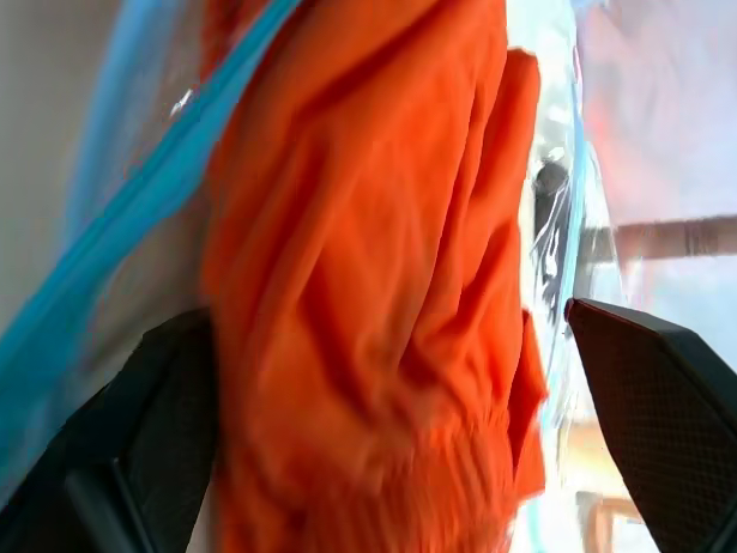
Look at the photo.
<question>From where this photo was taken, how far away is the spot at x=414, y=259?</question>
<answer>About 9.0cm.</answer>
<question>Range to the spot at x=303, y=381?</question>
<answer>About 8.0cm.</answer>
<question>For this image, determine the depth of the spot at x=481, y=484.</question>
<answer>About 10.3cm.</answer>
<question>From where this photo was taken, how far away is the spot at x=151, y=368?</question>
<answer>About 6.8cm.</answer>
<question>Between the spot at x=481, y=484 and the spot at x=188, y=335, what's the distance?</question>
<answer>About 7.0cm.</answer>
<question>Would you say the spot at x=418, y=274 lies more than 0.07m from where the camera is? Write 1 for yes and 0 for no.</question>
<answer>1</answer>
